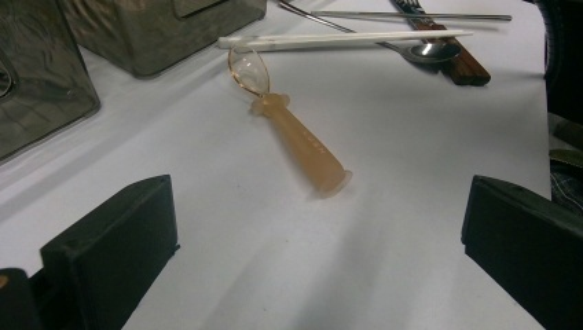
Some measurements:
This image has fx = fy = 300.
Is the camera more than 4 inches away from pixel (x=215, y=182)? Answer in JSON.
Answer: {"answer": true}
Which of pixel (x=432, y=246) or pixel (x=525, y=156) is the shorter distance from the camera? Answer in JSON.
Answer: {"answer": "pixel (x=432, y=246)"}
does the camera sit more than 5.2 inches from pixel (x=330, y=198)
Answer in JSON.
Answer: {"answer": true}
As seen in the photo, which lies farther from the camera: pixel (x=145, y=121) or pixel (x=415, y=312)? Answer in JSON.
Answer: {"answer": "pixel (x=145, y=121)"}
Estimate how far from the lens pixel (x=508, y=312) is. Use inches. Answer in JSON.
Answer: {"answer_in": 6}
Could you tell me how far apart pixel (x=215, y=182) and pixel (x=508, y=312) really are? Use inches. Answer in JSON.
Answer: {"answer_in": 6}
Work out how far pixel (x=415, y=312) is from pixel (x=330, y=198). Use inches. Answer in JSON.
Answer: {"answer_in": 3}
